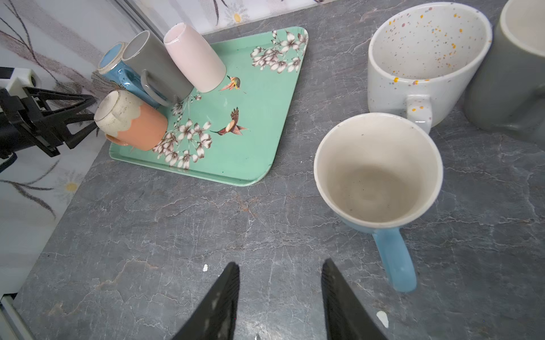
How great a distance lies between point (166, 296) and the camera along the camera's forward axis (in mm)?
276

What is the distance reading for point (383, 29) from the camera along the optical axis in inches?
7.67

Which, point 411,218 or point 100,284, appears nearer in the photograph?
point 411,218

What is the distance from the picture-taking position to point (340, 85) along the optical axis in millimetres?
302

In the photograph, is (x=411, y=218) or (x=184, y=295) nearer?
(x=411, y=218)

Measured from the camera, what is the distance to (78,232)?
1.352ft

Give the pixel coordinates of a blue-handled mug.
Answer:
(378, 176)

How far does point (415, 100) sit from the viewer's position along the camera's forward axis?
6.48 inches

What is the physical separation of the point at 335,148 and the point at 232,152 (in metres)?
0.202

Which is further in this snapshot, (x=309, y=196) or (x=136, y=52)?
(x=136, y=52)

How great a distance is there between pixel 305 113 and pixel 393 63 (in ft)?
0.416

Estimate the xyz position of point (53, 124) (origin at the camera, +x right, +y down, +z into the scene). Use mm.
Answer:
(-361, -58, 308)

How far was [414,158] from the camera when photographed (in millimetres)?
142

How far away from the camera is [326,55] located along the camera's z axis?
33.8cm

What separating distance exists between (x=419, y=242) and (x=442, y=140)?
0.369 ft

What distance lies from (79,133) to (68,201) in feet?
0.853

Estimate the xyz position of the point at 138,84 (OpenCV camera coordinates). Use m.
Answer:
(-0.291, -0.154, 0.400)

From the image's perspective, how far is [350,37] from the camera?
1.093ft
